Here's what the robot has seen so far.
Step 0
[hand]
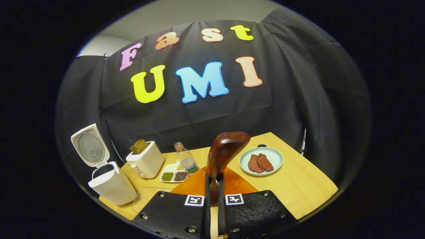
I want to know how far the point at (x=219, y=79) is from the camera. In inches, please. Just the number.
28.4
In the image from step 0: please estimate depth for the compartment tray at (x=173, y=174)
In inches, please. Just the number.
17.7
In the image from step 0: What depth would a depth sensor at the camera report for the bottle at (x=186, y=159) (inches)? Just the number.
14.3
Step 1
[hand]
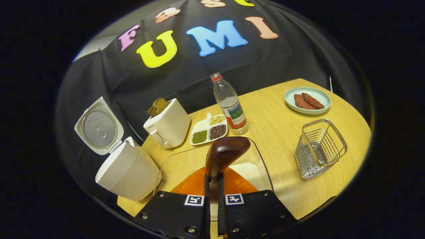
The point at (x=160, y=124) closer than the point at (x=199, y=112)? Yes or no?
yes
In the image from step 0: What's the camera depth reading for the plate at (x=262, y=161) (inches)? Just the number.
15.8
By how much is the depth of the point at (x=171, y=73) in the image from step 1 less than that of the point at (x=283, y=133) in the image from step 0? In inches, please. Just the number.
3.9
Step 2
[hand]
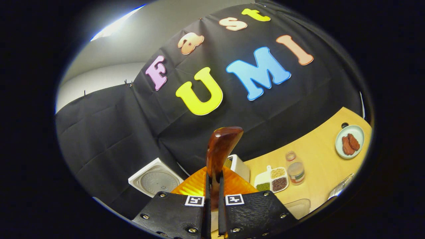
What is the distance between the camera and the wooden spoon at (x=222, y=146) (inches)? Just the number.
3.5
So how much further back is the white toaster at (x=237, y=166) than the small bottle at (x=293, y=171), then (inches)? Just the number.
8.8
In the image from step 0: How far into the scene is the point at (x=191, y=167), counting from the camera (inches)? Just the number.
14.5
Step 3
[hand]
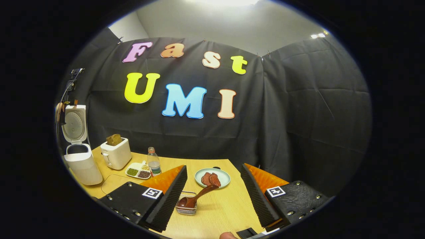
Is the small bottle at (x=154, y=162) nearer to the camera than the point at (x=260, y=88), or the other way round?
small bottle at (x=154, y=162)
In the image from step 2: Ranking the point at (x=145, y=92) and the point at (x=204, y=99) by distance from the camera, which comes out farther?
point at (x=145, y=92)
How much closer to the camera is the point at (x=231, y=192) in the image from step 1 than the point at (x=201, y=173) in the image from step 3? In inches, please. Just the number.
18.7
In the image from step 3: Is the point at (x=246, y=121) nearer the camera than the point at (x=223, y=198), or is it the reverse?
point at (x=223, y=198)
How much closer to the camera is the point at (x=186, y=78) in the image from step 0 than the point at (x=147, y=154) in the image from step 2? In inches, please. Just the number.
9.3
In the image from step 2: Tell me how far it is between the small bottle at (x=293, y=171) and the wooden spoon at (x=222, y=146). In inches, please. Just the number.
12.3
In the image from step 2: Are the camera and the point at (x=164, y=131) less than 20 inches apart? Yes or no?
no
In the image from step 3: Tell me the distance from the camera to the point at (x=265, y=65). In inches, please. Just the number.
41.3
